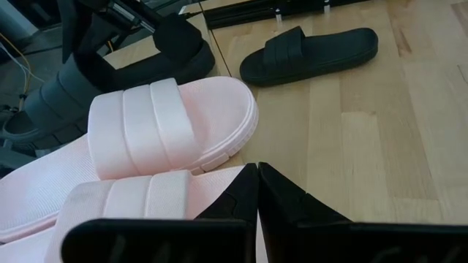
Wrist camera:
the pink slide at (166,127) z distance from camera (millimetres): 170
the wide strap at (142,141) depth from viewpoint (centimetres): 16.8
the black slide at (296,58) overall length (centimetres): 23.5
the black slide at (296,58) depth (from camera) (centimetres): 38.7
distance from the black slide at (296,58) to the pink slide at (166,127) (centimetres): 28.9
